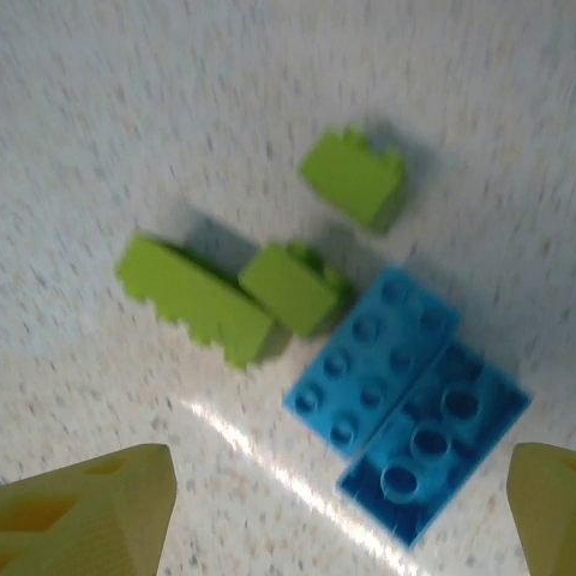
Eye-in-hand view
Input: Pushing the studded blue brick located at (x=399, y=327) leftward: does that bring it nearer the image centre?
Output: Yes.
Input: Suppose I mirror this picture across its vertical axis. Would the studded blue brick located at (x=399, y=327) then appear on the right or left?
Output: Left.
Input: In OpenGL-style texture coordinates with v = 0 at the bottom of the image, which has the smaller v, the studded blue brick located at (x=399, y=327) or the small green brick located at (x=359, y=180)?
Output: The studded blue brick.
